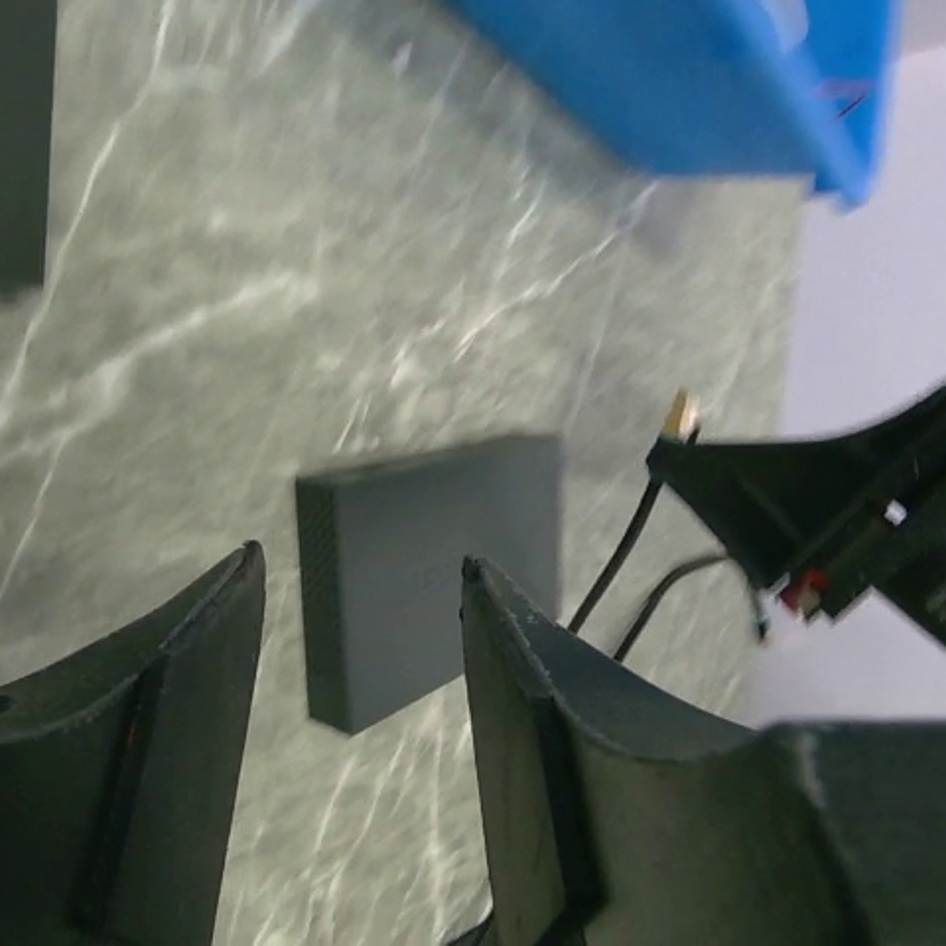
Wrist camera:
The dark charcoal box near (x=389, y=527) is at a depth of 0.30 meters.
